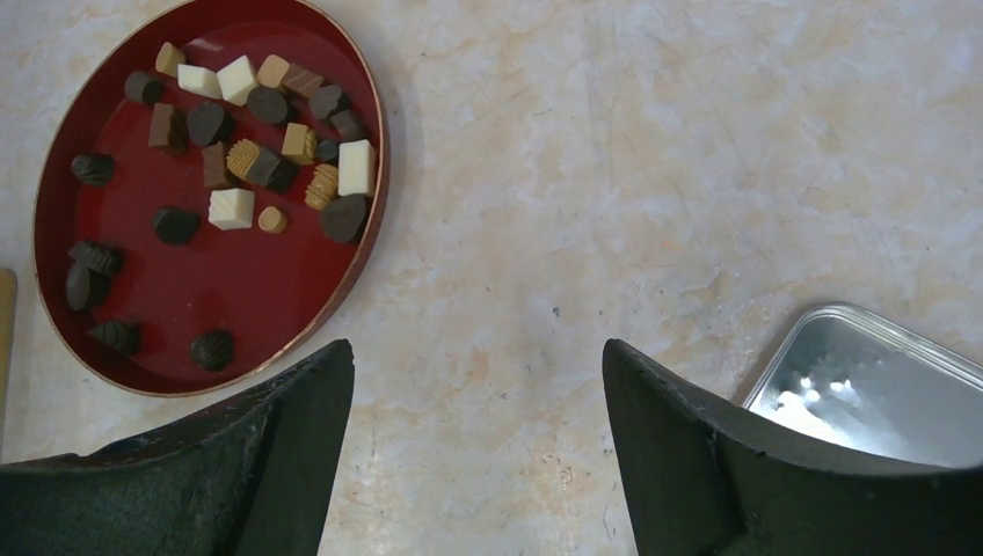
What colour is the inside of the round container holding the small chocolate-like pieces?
The inside of the round container is red.
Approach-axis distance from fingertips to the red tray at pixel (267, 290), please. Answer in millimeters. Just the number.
140
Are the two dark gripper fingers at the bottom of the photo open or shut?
Open, spread wide apart
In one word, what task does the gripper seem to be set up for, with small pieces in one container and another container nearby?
Sorting
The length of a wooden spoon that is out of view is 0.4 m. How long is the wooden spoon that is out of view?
The wooden spoon is 0.4 m long.
